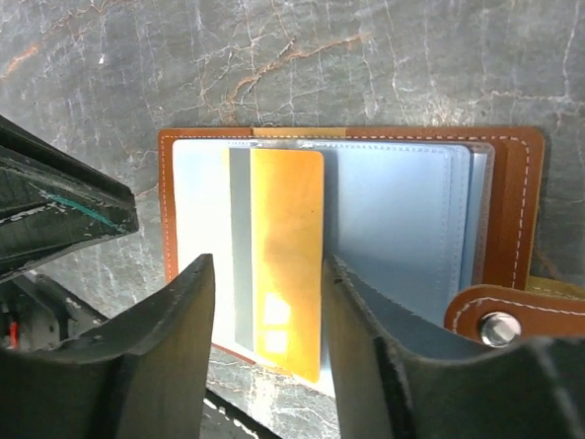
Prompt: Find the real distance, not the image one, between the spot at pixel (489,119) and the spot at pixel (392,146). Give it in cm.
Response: 2.8cm.

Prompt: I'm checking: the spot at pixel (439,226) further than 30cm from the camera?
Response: Nope.

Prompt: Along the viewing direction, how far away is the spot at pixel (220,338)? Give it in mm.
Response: 197mm.

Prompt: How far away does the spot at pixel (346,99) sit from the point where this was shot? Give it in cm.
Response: 15.0cm.

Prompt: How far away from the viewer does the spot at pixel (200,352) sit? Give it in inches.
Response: 4.6in.

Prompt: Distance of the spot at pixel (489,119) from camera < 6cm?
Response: Nope.

